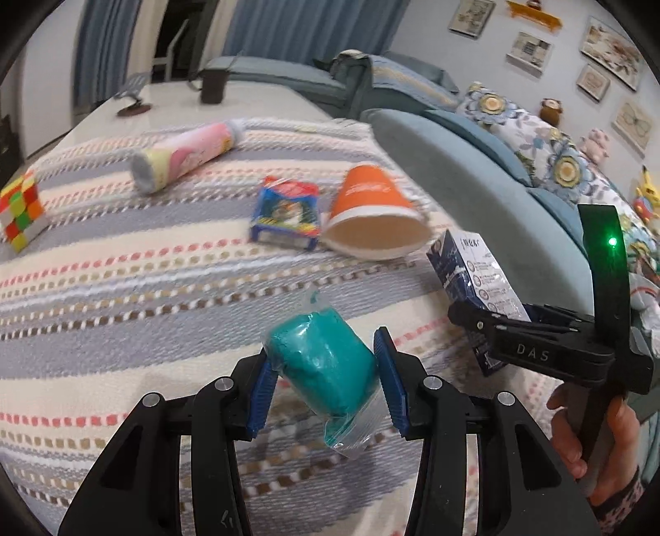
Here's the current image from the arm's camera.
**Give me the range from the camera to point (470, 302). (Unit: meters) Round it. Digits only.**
0.18

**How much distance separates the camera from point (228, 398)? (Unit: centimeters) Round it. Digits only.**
7

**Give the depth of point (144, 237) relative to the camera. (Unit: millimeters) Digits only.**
177

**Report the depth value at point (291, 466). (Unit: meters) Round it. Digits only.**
0.11

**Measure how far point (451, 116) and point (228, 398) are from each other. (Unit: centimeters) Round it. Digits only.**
149

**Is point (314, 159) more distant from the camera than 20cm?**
yes

